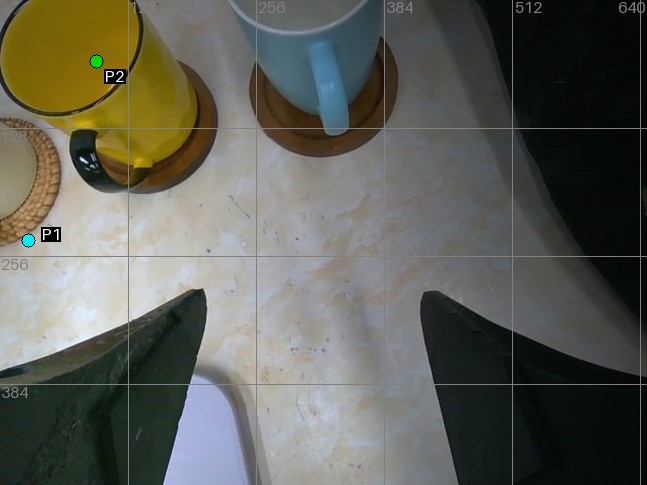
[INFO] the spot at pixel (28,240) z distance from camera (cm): 30.6
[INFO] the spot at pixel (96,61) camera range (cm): 27.1
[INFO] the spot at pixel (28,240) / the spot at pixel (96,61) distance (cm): 14.8
